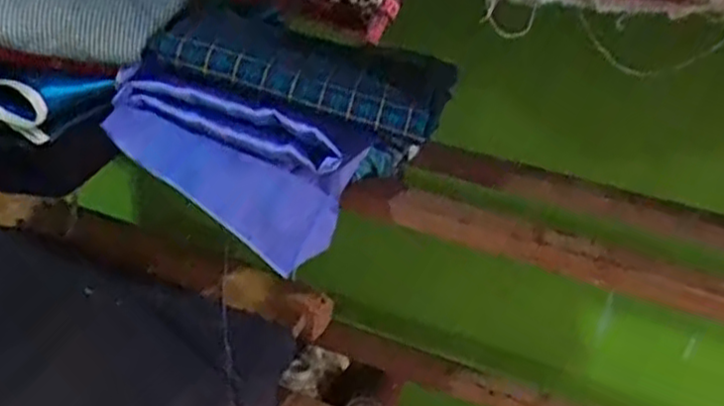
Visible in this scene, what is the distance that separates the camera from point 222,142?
1.875 ft

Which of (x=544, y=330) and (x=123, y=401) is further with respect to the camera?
(x=544, y=330)

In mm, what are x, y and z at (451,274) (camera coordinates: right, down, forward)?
(110, 88, 932)

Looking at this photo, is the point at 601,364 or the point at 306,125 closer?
the point at 306,125

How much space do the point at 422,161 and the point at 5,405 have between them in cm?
45.6

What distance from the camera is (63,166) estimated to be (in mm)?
992

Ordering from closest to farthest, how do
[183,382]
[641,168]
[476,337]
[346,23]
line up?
1. [346,23]
2. [183,382]
3. [641,168]
4. [476,337]

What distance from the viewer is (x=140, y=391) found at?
68.4 cm

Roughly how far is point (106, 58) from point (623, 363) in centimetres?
65.7

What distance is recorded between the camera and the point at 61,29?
636 mm

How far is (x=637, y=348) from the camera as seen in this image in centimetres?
86.9

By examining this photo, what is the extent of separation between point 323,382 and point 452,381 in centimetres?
24.3

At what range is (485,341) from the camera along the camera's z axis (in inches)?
38.83

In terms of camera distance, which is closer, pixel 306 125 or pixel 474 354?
pixel 306 125

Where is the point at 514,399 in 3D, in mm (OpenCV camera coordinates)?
(159, 205, 795)

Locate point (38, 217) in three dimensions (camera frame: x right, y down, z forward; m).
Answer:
(-0.388, 0.017, 0.915)

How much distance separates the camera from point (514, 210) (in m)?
0.75

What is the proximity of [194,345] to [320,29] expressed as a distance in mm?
342

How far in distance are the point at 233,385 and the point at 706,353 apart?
1.720ft

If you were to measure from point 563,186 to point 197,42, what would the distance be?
34.1cm

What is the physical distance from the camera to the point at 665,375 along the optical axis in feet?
2.87

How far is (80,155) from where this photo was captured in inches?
38.54

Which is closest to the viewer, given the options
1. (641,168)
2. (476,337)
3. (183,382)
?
(183,382)
